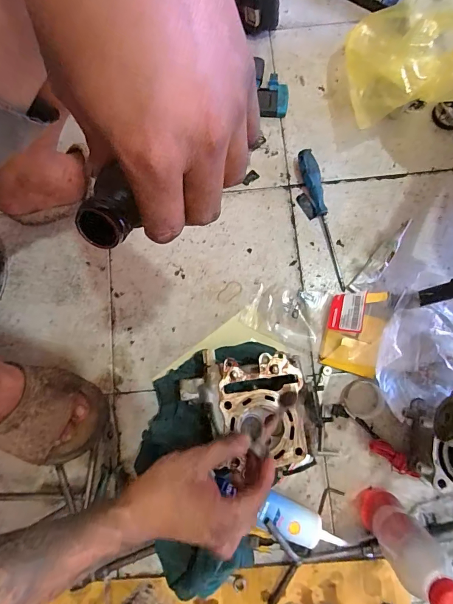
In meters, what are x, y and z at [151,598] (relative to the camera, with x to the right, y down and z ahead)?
(-0.095, 0.377, 0.502)

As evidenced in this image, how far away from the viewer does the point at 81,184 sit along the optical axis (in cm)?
51.2

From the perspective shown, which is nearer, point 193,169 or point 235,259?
point 193,169

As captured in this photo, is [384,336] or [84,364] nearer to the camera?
[384,336]

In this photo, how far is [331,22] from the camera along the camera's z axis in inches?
23.32

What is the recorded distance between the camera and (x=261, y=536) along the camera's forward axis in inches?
19.63

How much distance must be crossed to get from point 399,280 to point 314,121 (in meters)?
0.298

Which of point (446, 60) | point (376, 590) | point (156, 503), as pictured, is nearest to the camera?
point (156, 503)

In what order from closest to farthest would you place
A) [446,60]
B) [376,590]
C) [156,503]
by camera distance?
[156,503]
[446,60]
[376,590]

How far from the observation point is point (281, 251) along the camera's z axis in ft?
1.822

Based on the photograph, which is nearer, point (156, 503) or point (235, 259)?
point (156, 503)

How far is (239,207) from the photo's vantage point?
21.86 inches

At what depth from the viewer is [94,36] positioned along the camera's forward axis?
105 millimetres

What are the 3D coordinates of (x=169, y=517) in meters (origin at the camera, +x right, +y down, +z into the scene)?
(-0.049, 0.186, 0.335)

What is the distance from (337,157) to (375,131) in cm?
8.5

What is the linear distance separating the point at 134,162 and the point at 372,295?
45.1 centimetres

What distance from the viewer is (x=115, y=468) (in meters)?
0.520

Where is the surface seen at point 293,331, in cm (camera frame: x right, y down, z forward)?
(9.9, 3.9, 52.3)

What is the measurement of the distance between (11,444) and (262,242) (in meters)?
0.440

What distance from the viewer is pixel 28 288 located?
1.877 ft

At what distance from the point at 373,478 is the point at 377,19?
689 mm

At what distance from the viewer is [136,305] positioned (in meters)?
0.565

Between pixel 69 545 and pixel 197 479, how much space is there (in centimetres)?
11.3
